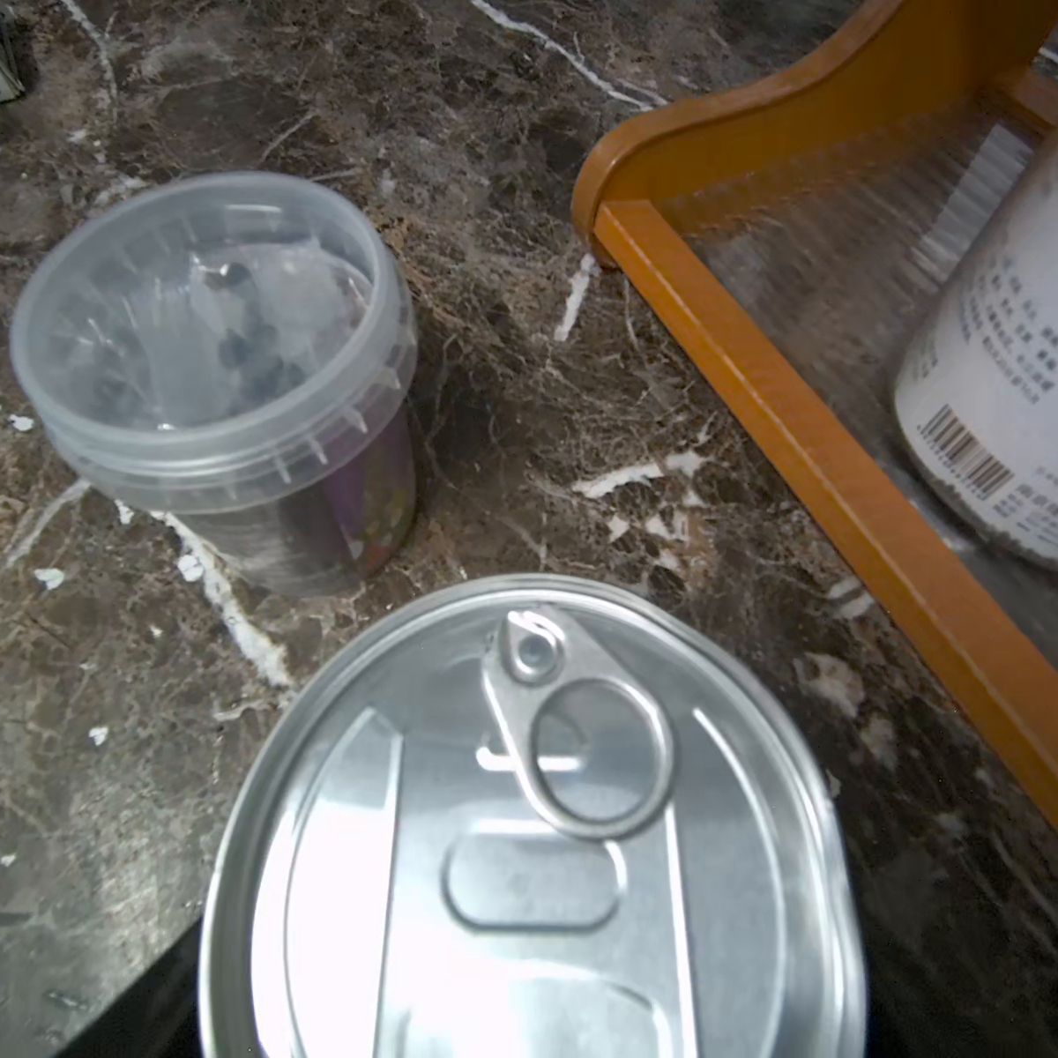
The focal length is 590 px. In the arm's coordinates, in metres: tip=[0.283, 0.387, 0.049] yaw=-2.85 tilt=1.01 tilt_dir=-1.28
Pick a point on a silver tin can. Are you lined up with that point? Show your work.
Silver tin can: pixel (532, 846)
Where the gripper would land if lowered vertically: (531, 881)
Offset right in the image ≈ 0.001 m
Offset up in the image ≈ 0.002 m
Image right, in the arm's axes = (cos(yaw), sin(yaw)) = (cos(-2.85), sin(-2.85)) = (-0.958, -0.287)
Image up, in the arm's axes = (-sin(yaw), cos(yaw)) = (0.287, -0.958)
Move = offset right × image right + offset up × image up = 0.001 × (-0.958, -0.287) + 0.002 × (0.287, -0.958) = (0.000, -0.002) m
Goal = tip + move = (0.283, 0.387) + (0.000, -0.002) = (0.283, 0.385) m
Distance to move = √(0.000² + (-0.002)²) = 0.002 m
Lined up (within 0.02 m)? 0.002 < 0.02, so yes
